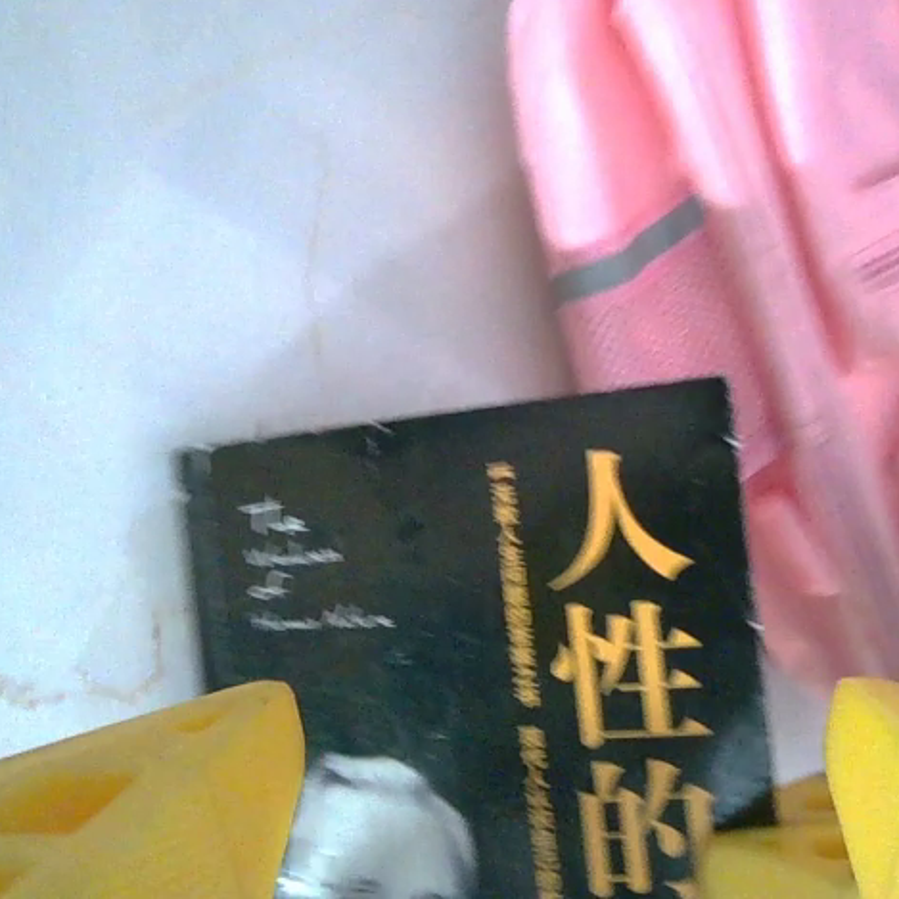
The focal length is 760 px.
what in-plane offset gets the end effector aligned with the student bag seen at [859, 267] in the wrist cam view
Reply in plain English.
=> For the TCP to aim directly at the student bag seen at [859, 267], the required in-plane correction is 8.9 centimetres to the right and 2.1 centimetres up.
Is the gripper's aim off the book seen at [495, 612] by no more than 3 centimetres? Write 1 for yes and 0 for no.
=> 0
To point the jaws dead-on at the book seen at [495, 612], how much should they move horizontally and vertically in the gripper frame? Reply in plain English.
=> The in-plane displacement from the gripper axis to the book seen at [495, 612] amounts to 1.5 centimetres to the left and 3.9 centimetres down.
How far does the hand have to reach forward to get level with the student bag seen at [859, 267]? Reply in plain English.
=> In the gripper's forward direction, the gap from the tips to the student bag seen at [859, 267] measures 15.5 centimetres.
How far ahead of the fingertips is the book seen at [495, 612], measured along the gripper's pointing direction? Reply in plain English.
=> The remaining forward travel before the fingers are even with the book seen at [495, 612] is 6.9 centimetres.
